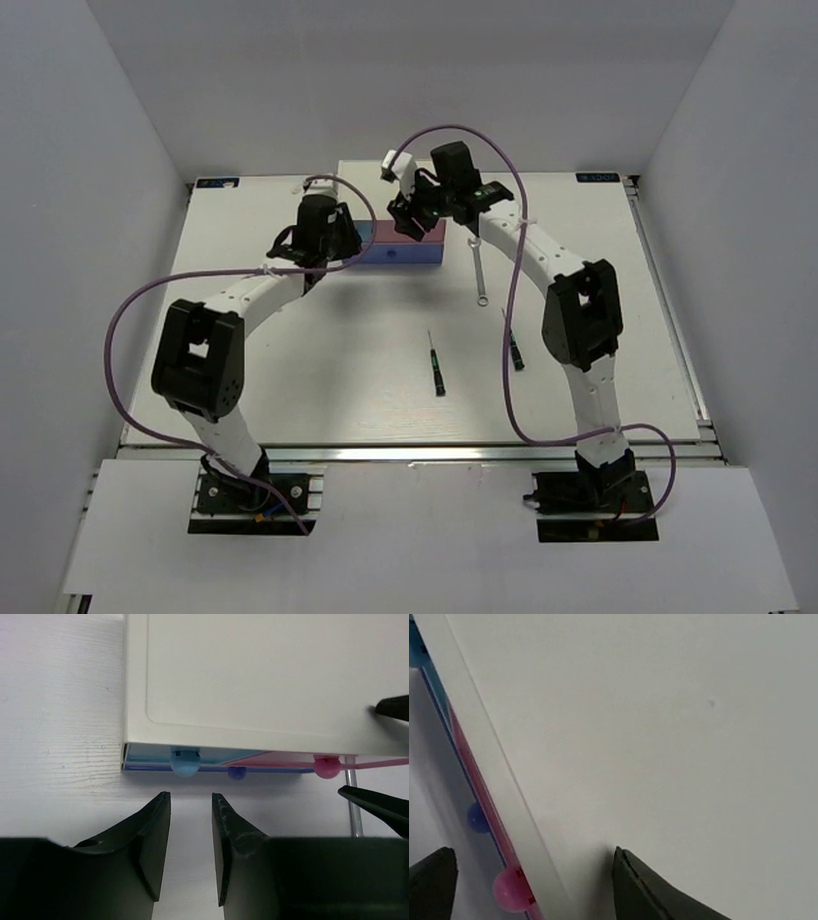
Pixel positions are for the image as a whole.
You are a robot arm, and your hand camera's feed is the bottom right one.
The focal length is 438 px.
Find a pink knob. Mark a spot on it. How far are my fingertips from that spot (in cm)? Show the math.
Where the fingertips would meet: at (533, 858), depth ≈ 14.9 cm
Pink knob: at (512, 889), depth ≈ 17.4 cm
Forward = object depth − fingertip depth = 17.4 − 14.9 = 2.5 cm
Right of the fingertips ≈ -1.0 cm
Down from the fingertips ≈ 1.5 cm
Distance = √(forward² + right² + down²) = √(2.5² + (-1.0)² + 1.5²) = 3.1 cm
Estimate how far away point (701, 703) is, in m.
0.158
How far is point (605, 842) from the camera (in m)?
0.146
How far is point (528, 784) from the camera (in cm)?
14.3
